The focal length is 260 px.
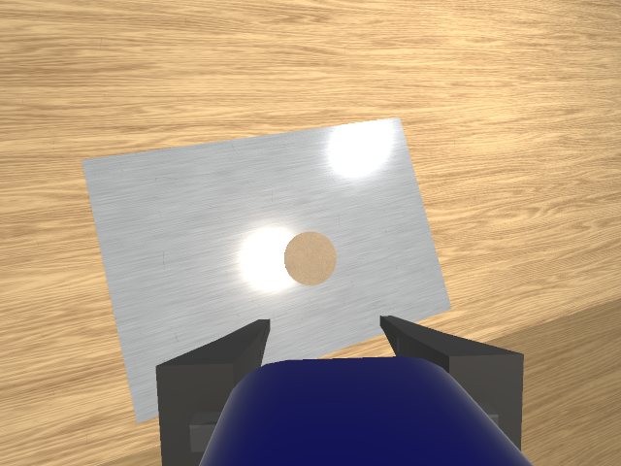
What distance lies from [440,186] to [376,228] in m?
0.172

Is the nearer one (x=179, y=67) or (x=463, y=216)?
(x=179, y=67)

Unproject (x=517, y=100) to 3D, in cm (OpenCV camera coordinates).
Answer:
(48.8, -31.2, 60.3)

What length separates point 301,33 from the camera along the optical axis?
493mm

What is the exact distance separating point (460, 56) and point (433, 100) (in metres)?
0.139

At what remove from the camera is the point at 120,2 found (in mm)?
424

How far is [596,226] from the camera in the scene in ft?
2.030

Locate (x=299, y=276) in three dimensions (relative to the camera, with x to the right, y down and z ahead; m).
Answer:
(-0.019, 0.074, 0.440)

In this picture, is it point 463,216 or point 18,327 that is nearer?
point 18,327

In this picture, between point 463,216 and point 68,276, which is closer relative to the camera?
point 68,276

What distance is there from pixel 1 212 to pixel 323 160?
48.5cm

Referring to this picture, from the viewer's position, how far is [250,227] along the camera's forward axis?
17.08 inches

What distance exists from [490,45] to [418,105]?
0.881ft

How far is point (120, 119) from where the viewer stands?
406mm

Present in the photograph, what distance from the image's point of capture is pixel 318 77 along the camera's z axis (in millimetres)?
492

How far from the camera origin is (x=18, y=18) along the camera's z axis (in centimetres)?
38.9

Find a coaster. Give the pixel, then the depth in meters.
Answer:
(310,258), 0.447 meters

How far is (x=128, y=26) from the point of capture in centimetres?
42.3
